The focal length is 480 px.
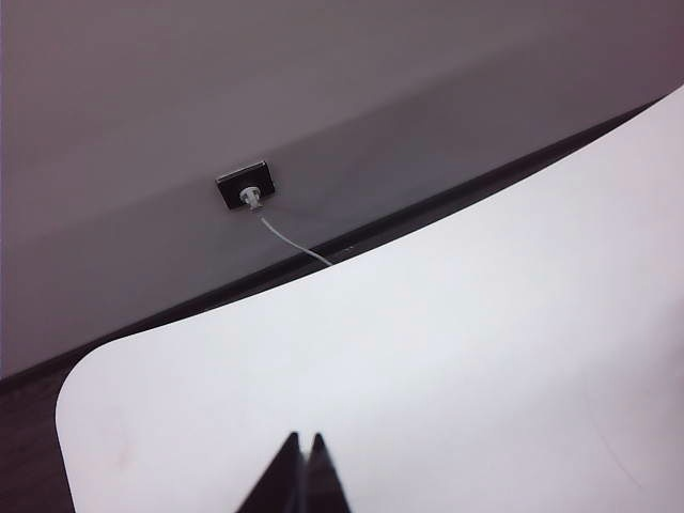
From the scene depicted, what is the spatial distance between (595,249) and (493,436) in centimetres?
17.4

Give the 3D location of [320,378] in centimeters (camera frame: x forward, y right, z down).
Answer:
(36.0, -2.3, 9.0)

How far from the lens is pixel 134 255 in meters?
0.821

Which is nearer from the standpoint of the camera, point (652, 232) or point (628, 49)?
point (652, 232)

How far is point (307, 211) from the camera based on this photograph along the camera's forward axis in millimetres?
925

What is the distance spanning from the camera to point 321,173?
0.848 m

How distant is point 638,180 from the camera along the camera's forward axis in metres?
0.420

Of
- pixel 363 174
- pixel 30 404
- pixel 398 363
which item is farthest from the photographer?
pixel 30 404

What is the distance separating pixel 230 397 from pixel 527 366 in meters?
0.219

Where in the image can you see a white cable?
[285, 239]

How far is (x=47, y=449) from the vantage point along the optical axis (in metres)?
1.021

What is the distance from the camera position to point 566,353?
14.18 inches

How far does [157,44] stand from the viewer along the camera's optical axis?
0.531 meters

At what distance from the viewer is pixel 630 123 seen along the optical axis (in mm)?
444

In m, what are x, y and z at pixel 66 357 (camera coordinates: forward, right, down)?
(1.023, -0.596, 0.209)

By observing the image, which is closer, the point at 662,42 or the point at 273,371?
the point at 273,371

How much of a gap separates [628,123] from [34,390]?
1211 mm

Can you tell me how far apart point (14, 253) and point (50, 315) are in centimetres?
20.2
